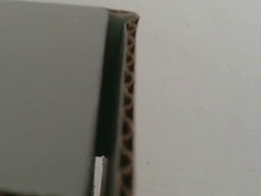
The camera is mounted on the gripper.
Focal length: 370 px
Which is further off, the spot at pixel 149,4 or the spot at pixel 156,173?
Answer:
The spot at pixel 149,4 sits farther back.
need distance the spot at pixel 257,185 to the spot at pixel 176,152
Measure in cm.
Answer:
~3.4 cm
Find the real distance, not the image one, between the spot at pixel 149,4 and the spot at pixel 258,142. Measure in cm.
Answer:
approx 7.5 cm
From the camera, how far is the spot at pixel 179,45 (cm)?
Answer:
Depth: 16.5 cm.
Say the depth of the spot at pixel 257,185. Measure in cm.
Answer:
About 15.1 cm from the camera.
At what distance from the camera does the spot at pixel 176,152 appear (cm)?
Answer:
Depth: 15.0 cm.
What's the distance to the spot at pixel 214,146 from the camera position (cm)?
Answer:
Depth: 15.3 cm.
